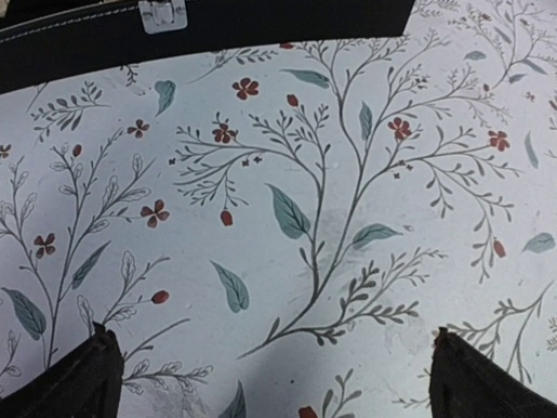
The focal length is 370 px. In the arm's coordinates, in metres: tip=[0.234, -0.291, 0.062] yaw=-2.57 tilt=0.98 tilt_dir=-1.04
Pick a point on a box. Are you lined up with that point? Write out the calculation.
Box: at (153, 16)
Where the gripper would land if lowered straight down: (265, 362)
Gap right in the image ≈ -0.069 m
Gap up in the image ≈ 0.173 m
Image right, in the arm's axes = (cos(yaw), sin(yaw)) = (cos(-2.57), sin(-2.57)) = (-0.841, -0.541)
Image up, in the arm's axes = (-sin(yaw), cos(yaw)) = (0.541, -0.841)
Move = gap right × image right + gap up × image up = -0.069 × (-0.841, -0.541) + 0.173 × (0.541, -0.841) = (0.152, -0.108) m
Target = tip + move = (0.234, -0.291) + (0.152, -0.108) = (0.386, -0.399) m
Length of the move = √(0.152² + (-0.108)²) = 0.186 m
Lined up (within 0.02 m)? 0.186 ≥ 0.02, so no
